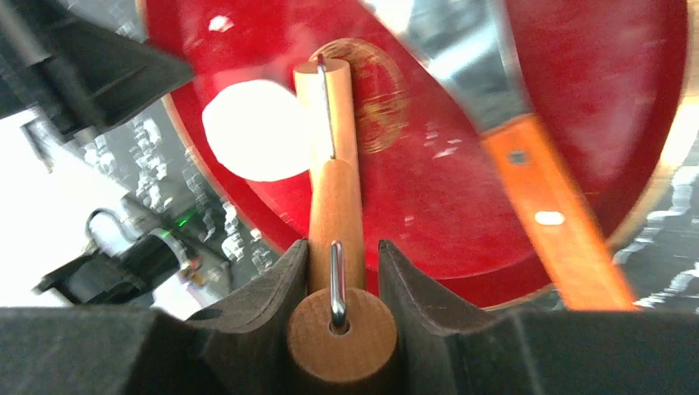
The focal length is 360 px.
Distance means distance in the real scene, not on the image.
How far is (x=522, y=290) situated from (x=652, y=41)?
14.3 cm

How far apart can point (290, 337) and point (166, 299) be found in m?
0.641

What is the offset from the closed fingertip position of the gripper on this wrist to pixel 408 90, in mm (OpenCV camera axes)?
(39, -78, 44)

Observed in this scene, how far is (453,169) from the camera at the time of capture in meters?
0.205

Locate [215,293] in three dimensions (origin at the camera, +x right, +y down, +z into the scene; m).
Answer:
(-0.193, 0.133, 0.511)

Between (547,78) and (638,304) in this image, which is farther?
(638,304)

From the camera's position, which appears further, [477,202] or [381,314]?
[477,202]

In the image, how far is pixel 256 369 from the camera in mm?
67

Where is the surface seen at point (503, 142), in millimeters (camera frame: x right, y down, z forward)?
(66, -25, 154)

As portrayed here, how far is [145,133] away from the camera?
37.4cm

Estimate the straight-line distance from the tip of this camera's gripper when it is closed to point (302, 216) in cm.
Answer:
15.4

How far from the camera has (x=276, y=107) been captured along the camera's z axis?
9.43 inches

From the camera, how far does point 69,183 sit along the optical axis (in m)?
0.600

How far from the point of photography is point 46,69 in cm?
18.9

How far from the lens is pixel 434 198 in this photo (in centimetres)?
22.4

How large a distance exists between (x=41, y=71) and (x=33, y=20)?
0.079 feet

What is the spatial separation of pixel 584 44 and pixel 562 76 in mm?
14

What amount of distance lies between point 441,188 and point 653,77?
0.356 feet

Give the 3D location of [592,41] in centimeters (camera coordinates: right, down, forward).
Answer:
(9.7, -6.4, 14.2)

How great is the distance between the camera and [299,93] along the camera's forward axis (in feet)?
0.634

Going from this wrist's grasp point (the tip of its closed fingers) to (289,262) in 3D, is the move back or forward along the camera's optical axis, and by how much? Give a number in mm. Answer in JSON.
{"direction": "back", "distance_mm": 34}

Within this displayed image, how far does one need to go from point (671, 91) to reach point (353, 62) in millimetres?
143

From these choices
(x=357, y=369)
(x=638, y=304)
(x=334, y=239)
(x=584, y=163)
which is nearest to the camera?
(x=357, y=369)

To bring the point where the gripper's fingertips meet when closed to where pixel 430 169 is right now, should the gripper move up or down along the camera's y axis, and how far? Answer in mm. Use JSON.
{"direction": "up", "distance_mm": 36}

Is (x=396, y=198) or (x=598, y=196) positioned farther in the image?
(x=396, y=198)

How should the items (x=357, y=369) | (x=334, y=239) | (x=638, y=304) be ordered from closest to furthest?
(x=357, y=369) < (x=334, y=239) < (x=638, y=304)

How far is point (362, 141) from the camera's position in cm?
22.8
